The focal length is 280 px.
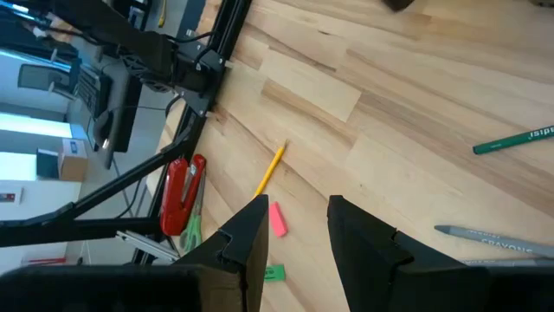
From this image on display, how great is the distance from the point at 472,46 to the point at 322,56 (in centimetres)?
17.7

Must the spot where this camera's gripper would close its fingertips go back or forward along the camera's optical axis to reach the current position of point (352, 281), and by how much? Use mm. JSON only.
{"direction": "back", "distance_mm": 27}

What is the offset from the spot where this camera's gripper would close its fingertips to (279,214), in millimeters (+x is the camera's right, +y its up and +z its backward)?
(-4, -63, -299)

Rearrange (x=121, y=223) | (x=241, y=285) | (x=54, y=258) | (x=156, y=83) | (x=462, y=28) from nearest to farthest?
(x=241, y=285), (x=462, y=28), (x=156, y=83), (x=121, y=223), (x=54, y=258)

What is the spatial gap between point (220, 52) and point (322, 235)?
1.293 ft

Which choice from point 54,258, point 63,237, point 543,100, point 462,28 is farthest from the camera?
point 54,258

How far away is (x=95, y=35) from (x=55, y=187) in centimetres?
553.1

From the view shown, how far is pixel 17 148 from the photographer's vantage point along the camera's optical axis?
4609 millimetres

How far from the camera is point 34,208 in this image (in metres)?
4.53

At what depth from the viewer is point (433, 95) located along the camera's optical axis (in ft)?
0.91

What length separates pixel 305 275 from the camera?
368 millimetres

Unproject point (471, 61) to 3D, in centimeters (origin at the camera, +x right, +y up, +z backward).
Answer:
(18.3, 9.0, -25.8)

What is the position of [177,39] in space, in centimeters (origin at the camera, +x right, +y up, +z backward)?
(-18.7, 22.8, -53.7)

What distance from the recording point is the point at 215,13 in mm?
603

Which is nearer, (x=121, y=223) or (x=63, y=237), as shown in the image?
(x=63, y=237)

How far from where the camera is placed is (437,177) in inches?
10.58

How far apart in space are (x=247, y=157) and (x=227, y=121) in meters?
0.10

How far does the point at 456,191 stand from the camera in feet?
0.84

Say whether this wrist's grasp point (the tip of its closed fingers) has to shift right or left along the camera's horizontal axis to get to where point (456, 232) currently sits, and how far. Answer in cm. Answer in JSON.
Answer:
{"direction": "right", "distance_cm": 15.4}

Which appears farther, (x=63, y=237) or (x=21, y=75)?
(x=21, y=75)

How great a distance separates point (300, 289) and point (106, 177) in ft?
13.69

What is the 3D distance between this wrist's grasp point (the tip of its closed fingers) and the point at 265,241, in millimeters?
25

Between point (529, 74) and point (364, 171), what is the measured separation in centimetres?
16.5

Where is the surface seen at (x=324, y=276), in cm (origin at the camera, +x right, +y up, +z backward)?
(6.2, -14.6, -34.7)

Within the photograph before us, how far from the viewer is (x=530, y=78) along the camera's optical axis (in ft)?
0.75

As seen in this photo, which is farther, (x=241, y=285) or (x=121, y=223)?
(x=121, y=223)

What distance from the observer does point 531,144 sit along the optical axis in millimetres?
222
